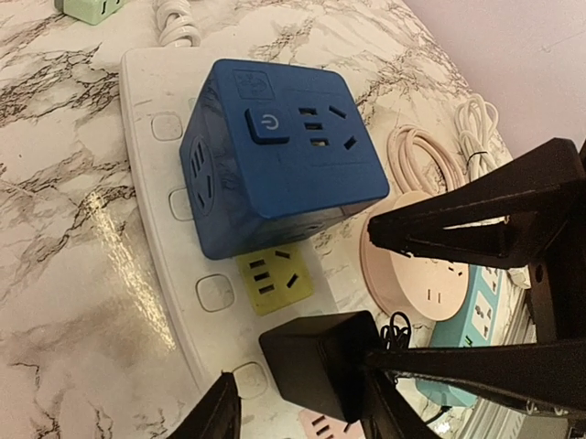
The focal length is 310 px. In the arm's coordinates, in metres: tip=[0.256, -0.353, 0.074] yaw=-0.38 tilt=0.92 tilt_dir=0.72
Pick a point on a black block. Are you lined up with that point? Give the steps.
Black block: pixel (314, 354)
Where the gripper would land if lowered straight down: (256, 374)
Gap right in the image ≈ 0.002 m
Gap up in the image ≈ 0.011 m
Image right, in the arm's axes = (cos(yaw), sin(yaw)) = (cos(-0.38), sin(-0.38)) = (0.929, -0.371)
Image up, in the arm's axes = (-sin(yaw), cos(yaw)) = (0.371, 0.929)
Move = gap right × image right + gap up × image up = 0.002 × (0.929, -0.371) + 0.011 × (0.371, 0.929) = (0.006, 0.009) m
Target = tip + move = (0.256, -0.353) + (0.006, 0.009) = (0.262, -0.344) m
Length of the move = √(0.006² + 0.009²) = 0.011 m
Lined up (within 0.02 m)? 0.011 < 0.02, so yes
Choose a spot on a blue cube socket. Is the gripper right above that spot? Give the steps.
Blue cube socket: pixel (279, 160)
Where the gripper would land if lowered straight down: (256, 374)
Gap right in the image ≈ -0.018 m (measured in the arm's xy plane; from this camera angle, the point appears right of the landing spot)
Gap up in the image ≈ 0.067 m
Image right, in the arm's axes = (cos(yaw), sin(yaw)) = (cos(-0.38), sin(-0.38)) = (0.929, -0.371)
Image up, in the arm's axes = (-sin(yaw), cos(yaw)) = (0.371, 0.929)
Move = gap right × image right + gap up × image up = -0.018 × (0.929, -0.371) + 0.067 × (0.371, 0.929) = (0.008, 0.069) m
Target = tip + move = (0.256, -0.353) + (0.008, 0.069) = (0.264, -0.284) m
Length of the move = √(0.008² + 0.069²) = 0.069 m
Lined up (within 0.02 m)? 0.069 ≥ 0.02, so no
